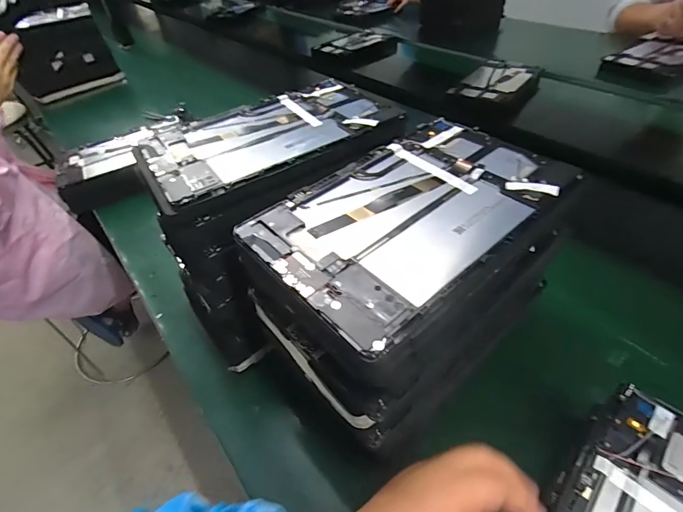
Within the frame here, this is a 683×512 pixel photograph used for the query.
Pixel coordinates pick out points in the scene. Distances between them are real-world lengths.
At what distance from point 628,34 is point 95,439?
2032mm

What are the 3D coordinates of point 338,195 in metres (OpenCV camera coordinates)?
(-0.003, -0.049, 0.305)

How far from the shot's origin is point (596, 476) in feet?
0.810

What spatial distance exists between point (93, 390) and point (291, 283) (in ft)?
4.461

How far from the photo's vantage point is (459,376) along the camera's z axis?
327 mm

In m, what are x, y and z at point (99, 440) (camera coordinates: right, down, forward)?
(-0.711, 0.544, 1.105)

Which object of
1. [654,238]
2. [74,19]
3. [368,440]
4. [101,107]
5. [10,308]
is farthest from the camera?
[101,107]

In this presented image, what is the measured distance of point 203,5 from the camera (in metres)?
2.237

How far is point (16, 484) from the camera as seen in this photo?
3.807ft

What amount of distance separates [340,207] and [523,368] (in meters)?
0.249

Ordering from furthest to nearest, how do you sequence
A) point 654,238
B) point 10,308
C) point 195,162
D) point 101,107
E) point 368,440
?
point 101,107 > point 10,308 > point 654,238 > point 195,162 > point 368,440

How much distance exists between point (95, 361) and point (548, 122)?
1.790 metres

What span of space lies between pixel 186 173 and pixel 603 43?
1516mm

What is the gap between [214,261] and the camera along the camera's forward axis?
1.081 feet

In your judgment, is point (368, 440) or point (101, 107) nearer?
point (368, 440)

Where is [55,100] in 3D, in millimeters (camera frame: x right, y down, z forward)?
(-815, -442, 1069)

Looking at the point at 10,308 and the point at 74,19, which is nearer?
the point at 10,308

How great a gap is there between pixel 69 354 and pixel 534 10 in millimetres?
2028

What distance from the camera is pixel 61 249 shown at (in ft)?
2.915

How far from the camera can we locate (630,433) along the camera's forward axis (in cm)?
26.5

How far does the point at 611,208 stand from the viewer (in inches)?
28.75

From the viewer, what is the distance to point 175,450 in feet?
3.560
